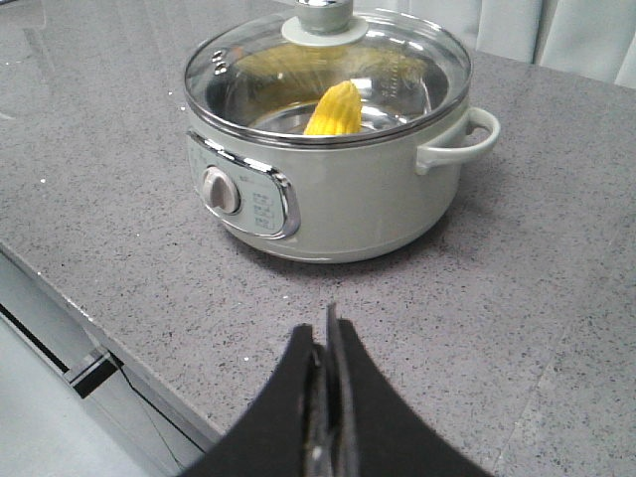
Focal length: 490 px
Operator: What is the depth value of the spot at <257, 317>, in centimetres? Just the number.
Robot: 39.5
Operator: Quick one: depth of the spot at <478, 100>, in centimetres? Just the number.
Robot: 62.8
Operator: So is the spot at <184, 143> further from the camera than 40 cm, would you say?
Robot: Yes.
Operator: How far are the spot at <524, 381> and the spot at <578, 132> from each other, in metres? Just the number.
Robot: 0.347
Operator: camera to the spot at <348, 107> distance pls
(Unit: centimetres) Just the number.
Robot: 45.2
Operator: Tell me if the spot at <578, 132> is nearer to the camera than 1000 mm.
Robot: Yes.
